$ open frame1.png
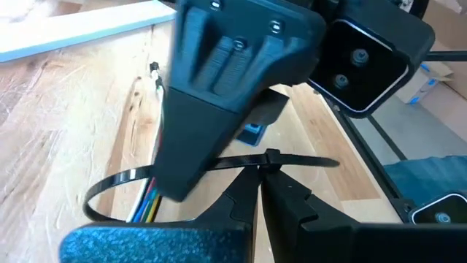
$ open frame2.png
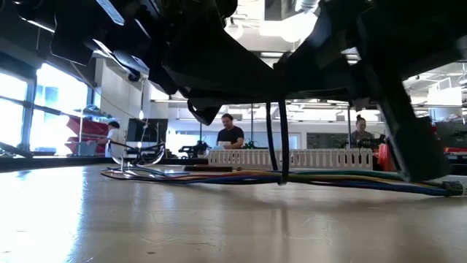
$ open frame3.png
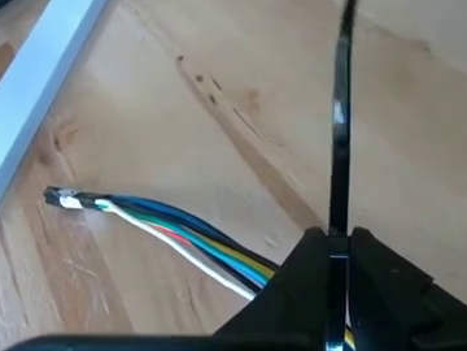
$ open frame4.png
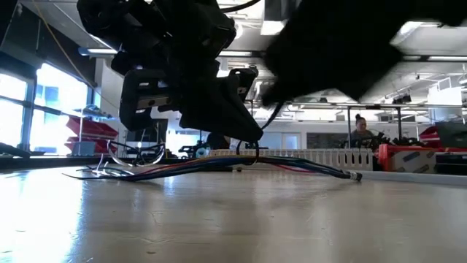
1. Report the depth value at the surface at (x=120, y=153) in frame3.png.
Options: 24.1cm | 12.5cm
24.1cm
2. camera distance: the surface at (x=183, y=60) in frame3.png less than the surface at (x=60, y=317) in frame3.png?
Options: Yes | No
No
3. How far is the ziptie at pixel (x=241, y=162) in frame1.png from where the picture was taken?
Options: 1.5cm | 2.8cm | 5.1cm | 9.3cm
9.3cm
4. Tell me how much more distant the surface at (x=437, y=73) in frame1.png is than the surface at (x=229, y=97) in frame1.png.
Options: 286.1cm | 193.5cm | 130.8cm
193.5cm
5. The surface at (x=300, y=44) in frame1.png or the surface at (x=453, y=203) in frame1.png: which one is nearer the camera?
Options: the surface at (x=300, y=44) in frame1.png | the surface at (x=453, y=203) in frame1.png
the surface at (x=300, y=44) in frame1.png
